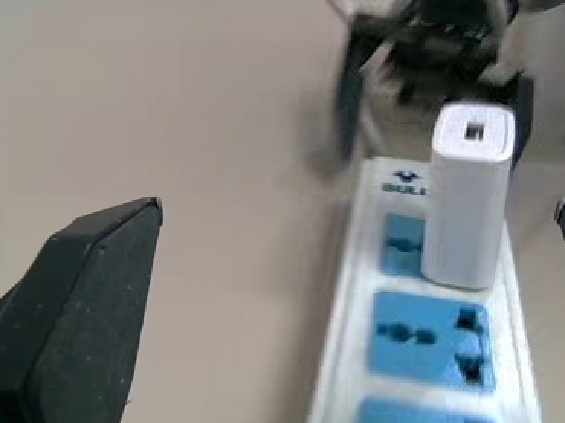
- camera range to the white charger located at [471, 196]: 0.186 m
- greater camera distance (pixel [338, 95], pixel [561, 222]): pixel [338, 95]
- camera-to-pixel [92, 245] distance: 0.077 m
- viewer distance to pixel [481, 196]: 0.185 m
